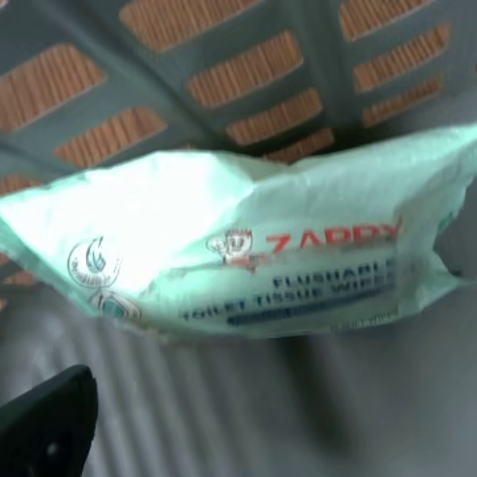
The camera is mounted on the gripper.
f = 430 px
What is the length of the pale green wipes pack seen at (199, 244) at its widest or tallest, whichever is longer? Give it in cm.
I'd guess 11.3 centimeters.
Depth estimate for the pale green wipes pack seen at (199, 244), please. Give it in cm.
10.9 centimeters or so.
